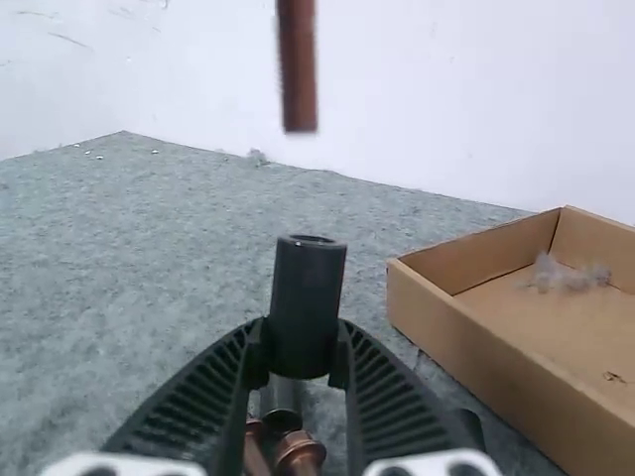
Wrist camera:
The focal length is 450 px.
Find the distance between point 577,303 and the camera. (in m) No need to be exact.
Around 0.29m.
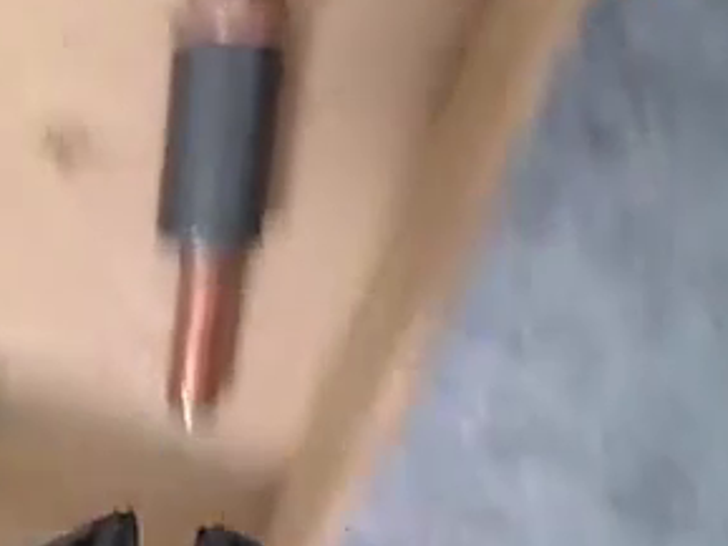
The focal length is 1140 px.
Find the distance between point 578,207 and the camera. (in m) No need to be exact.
Around 0.20m.
